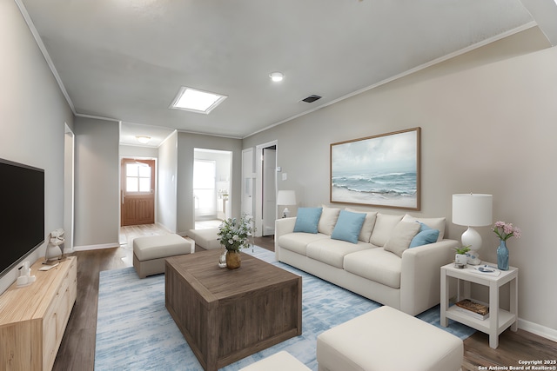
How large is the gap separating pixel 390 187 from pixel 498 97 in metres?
1.40

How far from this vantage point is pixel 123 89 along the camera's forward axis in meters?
3.77

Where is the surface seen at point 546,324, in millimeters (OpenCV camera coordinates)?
(2201, 1145, 2148)

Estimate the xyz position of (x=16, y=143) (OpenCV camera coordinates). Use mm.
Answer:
(-2073, -331, 2070)

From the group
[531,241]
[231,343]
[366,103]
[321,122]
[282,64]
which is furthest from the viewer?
[321,122]

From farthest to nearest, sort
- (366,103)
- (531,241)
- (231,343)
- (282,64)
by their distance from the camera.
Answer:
(366,103), (282,64), (531,241), (231,343)

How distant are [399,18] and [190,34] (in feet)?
6.07

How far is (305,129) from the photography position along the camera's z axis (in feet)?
16.2

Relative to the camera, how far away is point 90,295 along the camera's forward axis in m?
2.92

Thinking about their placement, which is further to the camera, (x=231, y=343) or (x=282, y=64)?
(x=282, y=64)

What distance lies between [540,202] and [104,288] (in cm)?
453

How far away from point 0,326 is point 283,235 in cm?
320

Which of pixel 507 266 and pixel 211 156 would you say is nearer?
pixel 507 266

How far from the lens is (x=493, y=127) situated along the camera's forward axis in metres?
2.48

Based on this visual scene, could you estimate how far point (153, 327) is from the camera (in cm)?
228

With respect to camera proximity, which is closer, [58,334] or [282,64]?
[58,334]

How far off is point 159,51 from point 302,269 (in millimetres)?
3176

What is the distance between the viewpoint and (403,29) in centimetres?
235

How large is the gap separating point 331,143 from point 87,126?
15.6 feet

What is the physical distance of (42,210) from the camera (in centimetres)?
241

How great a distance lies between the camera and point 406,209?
3.23m

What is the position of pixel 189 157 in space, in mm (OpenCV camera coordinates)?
(-2220, -693, 6500)

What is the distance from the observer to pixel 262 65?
9.93ft
